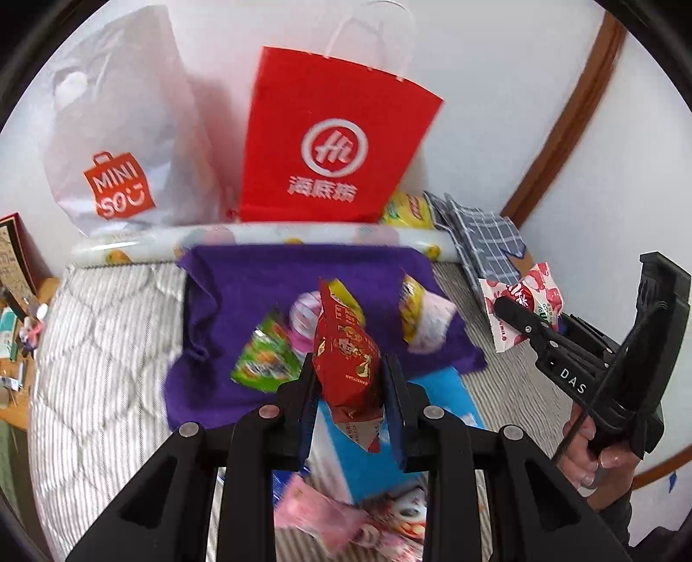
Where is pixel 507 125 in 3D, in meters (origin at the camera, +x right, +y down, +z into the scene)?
(0.353, -0.381, 0.436)

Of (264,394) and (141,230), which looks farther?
(141,230)

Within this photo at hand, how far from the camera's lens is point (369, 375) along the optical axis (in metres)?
0.10

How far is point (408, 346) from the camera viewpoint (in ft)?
1.05

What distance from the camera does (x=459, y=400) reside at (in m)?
0.23

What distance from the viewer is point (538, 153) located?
0.51 m

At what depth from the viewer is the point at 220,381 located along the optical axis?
0.22 metres

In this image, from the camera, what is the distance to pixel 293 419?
0.242 ft

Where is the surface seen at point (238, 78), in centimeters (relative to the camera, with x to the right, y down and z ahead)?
(-16.2, -30.8, 26.2)

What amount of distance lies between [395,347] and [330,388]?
9.27 inches

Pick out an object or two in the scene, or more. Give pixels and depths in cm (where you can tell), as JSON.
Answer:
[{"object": "dark red snack packet", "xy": [348, 359], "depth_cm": 10.4}, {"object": "yellow packet", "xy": [411, 307], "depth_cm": 32.6}, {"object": "white MINISO plastic bag", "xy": [126, 143]}, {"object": "green packet", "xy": [264, 359], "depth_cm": 22.1}, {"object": "red paper bag", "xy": [333, 138], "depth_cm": 29.5}, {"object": "purple cloth", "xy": [242, 276], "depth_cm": 31.4}]

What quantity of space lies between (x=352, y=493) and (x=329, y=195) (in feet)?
1.18

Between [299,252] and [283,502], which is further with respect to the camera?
[299,252]

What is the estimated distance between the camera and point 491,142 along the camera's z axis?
47.2 cm

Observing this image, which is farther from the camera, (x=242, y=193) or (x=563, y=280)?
(x=563, y=280)

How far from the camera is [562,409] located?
13.31 inches

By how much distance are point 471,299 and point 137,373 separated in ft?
1.67

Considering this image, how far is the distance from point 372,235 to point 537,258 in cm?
53.3
